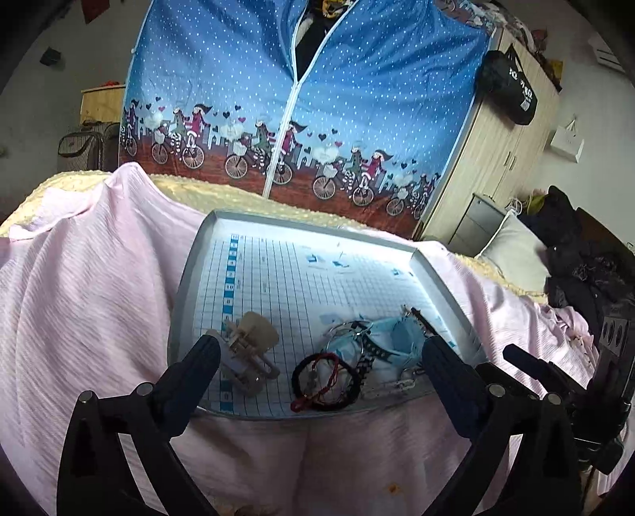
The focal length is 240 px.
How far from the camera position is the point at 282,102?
72.8cm

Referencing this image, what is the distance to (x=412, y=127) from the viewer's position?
81.9cm

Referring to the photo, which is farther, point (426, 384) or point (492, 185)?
point (492, 185)

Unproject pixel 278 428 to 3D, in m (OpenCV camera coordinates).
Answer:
(-0.030, 0.120, 0.152)

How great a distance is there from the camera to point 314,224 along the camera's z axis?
13.74 inches

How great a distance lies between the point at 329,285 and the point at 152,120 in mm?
992

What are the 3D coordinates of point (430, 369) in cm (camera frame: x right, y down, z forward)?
(4.7, 4.3, 9.0)

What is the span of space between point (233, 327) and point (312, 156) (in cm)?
84.2

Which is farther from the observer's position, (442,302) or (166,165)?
(166,165)

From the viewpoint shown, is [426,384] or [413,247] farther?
[413,247]

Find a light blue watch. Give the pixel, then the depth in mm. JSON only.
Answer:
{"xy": [391, 339], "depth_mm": 256}

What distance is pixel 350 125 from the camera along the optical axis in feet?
2.63

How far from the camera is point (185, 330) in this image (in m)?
0.18

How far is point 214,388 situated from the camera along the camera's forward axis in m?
0.16

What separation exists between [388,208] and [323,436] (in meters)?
1.04

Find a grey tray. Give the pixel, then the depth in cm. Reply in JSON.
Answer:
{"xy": [183, 302], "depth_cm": 18.5}

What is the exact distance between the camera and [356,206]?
40.35 inches

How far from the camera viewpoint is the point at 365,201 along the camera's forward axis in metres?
1.02

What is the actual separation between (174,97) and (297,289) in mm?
935

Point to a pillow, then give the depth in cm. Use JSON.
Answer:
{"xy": [512, 254], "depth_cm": 70.4}

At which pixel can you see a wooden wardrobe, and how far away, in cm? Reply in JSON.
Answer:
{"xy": [496, 143], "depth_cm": 91.6}
